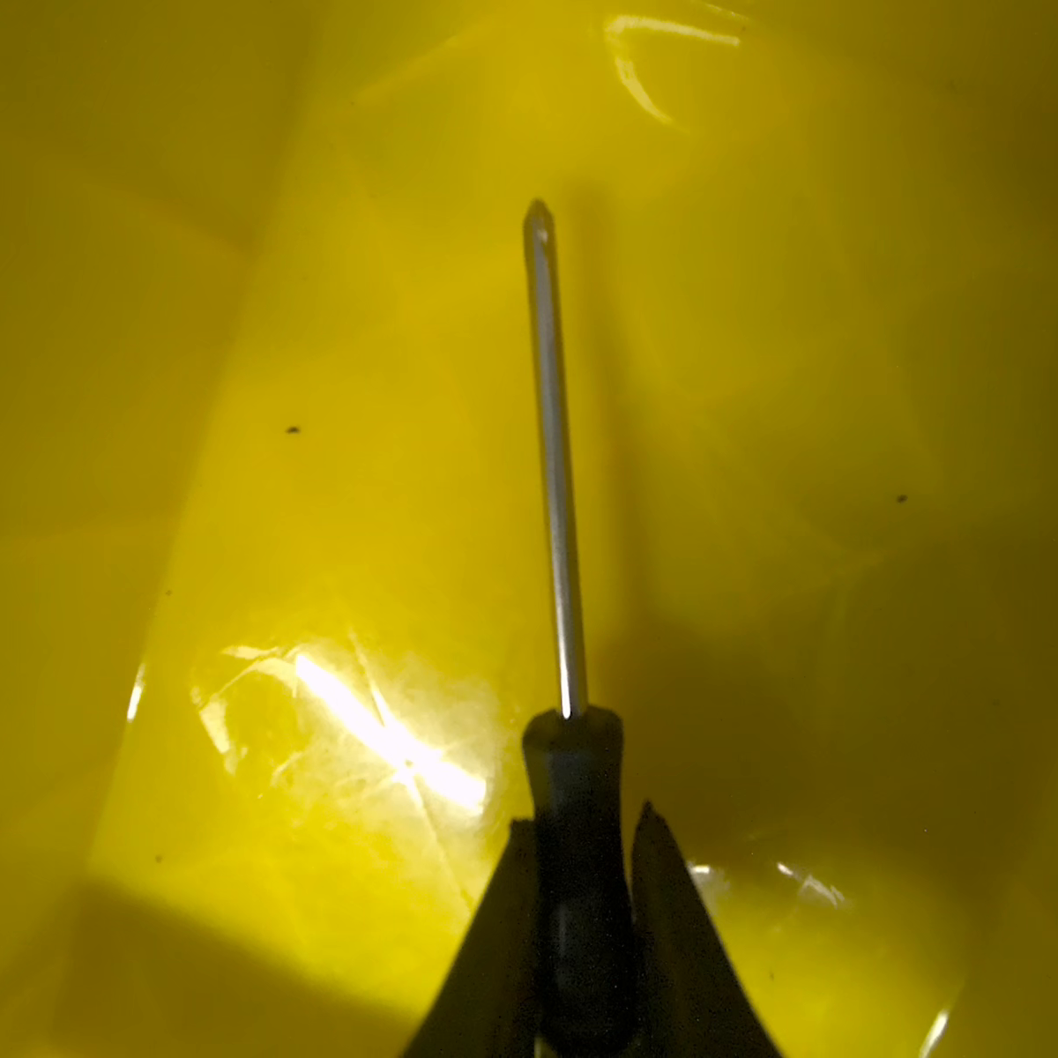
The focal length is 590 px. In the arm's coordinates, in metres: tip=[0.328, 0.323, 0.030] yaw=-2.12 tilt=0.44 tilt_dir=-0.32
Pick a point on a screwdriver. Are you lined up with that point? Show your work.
Screwdriver: pixel (554, 459)
Where the gripper would land: (592, 854)
Offset right in the image ≈ -0.005 m
Offset up in the image ≈ 0.059 m
Image right, in the arm's axes = (cos(yaw), sin(yaw)) = (cos(-2.12), sin(-2.12)) = (-0.522, -0.853)
Image up, in the arm's axes = (-sin(yaw), cos(yaw)) = (0.853, -0.522)
Move = offset right × image right + offset up × image up = -0.005 × (-0.522, -0.853) + 0.059 × (0.853, -0.522) = (0.053, -0.027) m
Goal = tip + move = (0.328, 0.323) + (0.053, -0.027) = (0.381, 0.296) m
Distance to move = √(0.053² + (-0.027)²) = 0.059 m
Lined up (within 0.02 m)? 0.059 ≥ 0.02, so no
